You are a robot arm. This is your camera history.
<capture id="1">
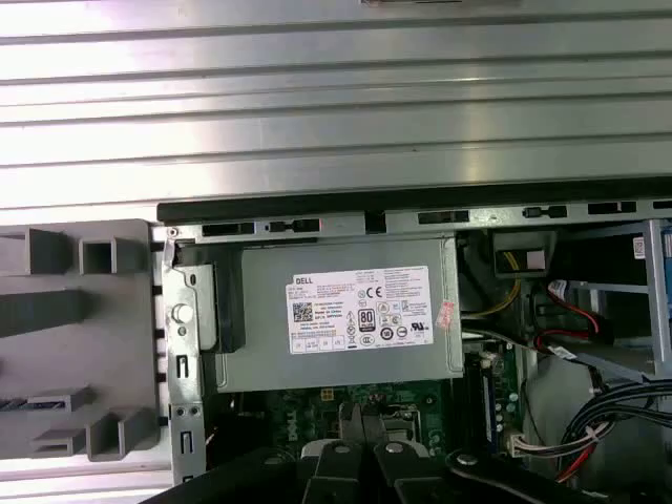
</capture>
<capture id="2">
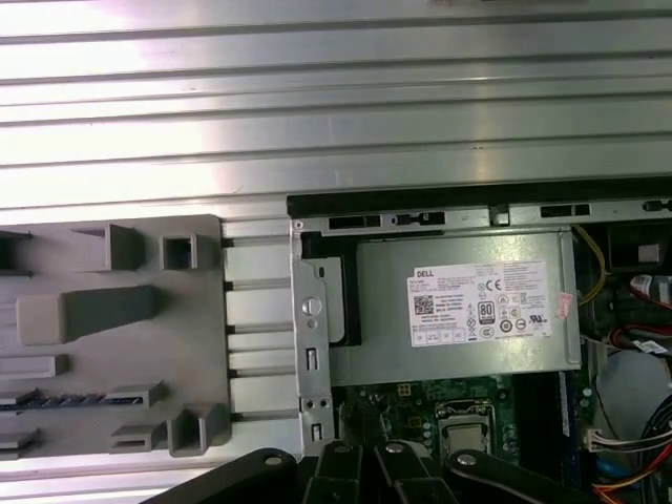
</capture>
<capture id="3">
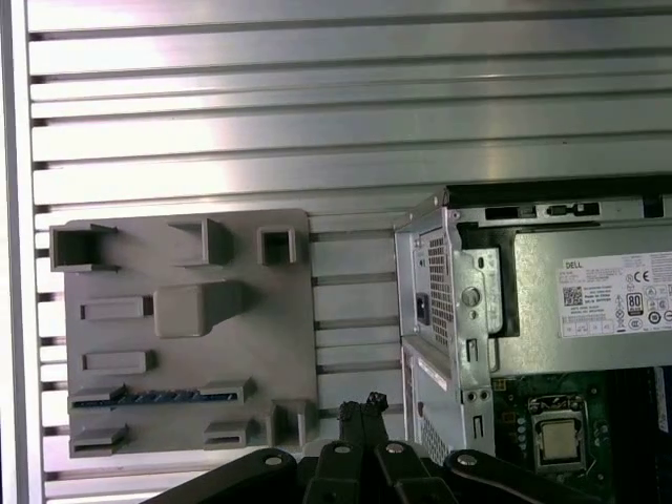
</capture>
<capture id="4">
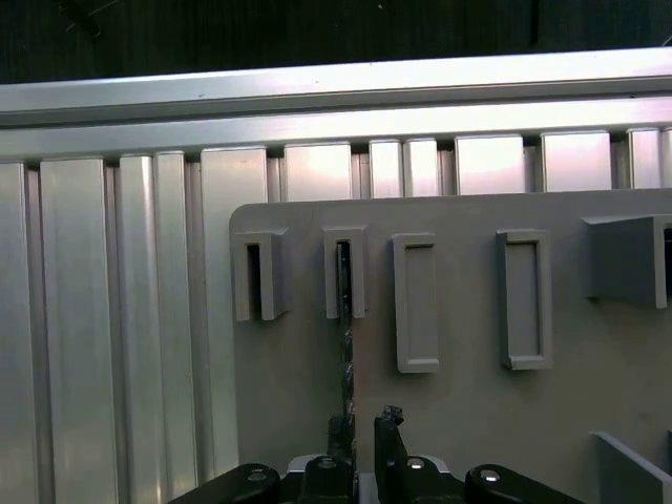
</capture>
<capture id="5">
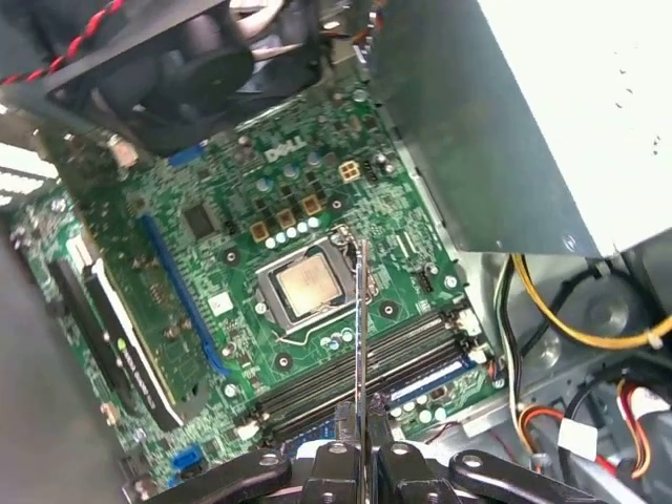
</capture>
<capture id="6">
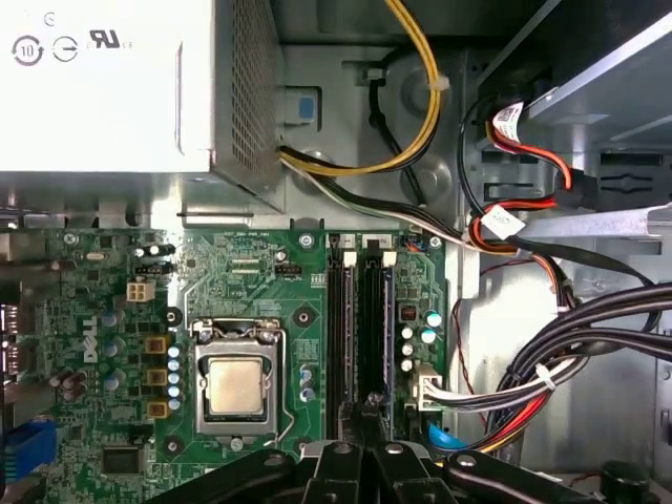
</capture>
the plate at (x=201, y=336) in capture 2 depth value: 14.6 in
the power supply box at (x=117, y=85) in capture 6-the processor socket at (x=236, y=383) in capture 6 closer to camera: The power supply box
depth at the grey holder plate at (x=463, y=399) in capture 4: 7.3 in
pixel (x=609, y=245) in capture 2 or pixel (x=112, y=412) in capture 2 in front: Pixel (x=609, y=245) in capture 2
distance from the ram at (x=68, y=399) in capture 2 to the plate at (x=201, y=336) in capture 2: 4.8 in
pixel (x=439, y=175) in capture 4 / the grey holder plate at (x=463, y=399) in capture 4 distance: 4.0 in
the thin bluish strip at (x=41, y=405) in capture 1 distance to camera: 13.6 in
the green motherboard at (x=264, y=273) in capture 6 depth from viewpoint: 9.3 in
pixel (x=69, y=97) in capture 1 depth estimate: 15.0 in
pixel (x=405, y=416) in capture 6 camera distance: 9.0 in
